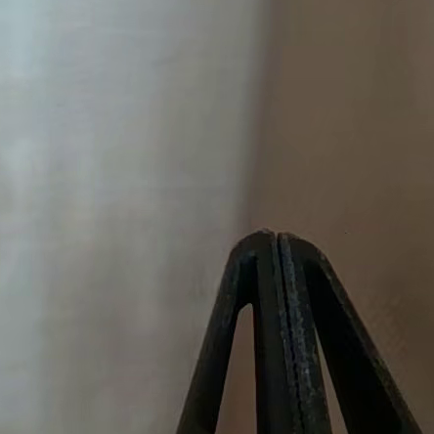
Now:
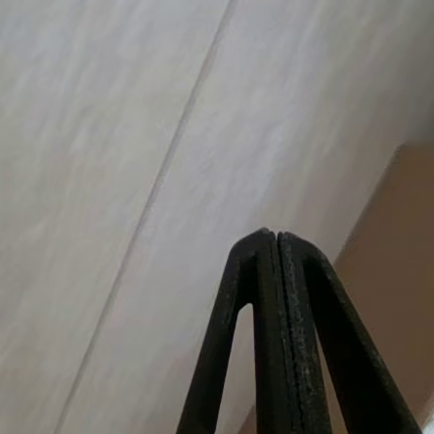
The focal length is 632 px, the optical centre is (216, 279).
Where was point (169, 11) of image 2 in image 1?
out of view
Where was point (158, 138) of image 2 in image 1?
out of view
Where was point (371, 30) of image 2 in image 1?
out of view
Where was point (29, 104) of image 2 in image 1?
out of view
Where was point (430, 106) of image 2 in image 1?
out of view
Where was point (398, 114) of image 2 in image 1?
out of view
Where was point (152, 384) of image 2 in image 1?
out of view
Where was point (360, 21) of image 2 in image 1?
out of view
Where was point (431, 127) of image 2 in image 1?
out of view
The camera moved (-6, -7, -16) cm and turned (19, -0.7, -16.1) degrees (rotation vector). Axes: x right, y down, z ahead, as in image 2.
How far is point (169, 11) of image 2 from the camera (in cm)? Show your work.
Match in image 1: out of view, so can't triangulate
Estimated depth ≈ 29.8 cm
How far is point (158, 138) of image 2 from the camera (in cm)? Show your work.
Match in image 1: out of view, so can't triangulate
Estimated depth ≈ 31.5 cm
